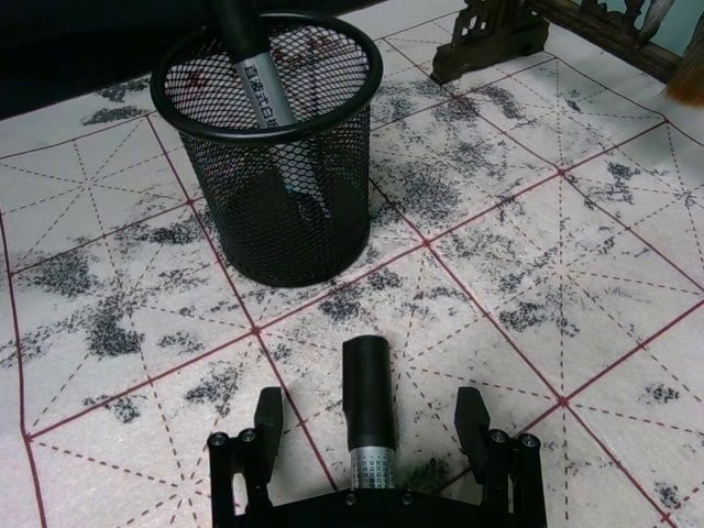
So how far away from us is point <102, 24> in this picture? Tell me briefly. From the lens, point <102, 24> is about 15 in away.
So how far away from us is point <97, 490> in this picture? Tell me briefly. From the lens, point <97, 490> is about 7 in away.
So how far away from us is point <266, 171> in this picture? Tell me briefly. From the lens, point <266, 171> is about 6 in away.
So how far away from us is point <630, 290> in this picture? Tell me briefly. From the lens, point <630, 290> is about 9 in away.
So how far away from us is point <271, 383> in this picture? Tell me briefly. From the lens, point <271, 383> is about 8 in away.
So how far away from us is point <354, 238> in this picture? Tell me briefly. From the lens, point <354, 238> is about 9 in away.
